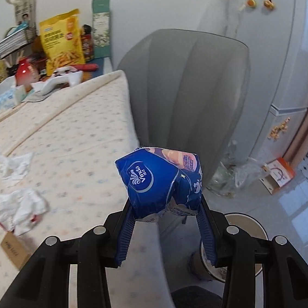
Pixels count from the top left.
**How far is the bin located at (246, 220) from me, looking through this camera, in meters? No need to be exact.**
0.49 m

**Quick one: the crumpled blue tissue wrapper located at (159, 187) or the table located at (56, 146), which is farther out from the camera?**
The table

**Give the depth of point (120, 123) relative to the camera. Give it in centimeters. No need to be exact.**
31 cm

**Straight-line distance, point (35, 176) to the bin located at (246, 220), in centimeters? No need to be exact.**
61 cm

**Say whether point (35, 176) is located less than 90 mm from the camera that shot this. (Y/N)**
N

